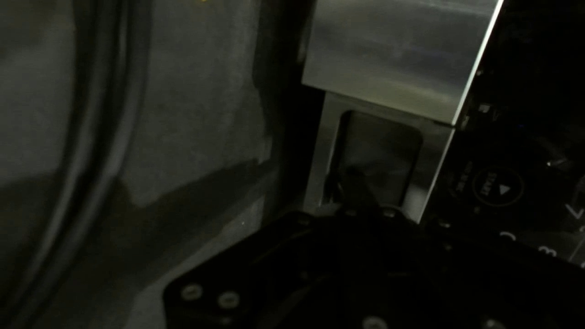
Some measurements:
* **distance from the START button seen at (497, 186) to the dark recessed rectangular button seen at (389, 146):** 4.0 centimeters
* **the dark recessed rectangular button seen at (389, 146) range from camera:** 13.0 centimeters
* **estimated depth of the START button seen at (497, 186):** 12.1 centimeters
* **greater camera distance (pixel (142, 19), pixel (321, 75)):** Pixel (321, 75)
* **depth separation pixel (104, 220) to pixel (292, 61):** 4.8 centimeters
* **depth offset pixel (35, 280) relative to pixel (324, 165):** -6.1 centimeters
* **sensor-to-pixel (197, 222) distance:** 12.3 centimeters
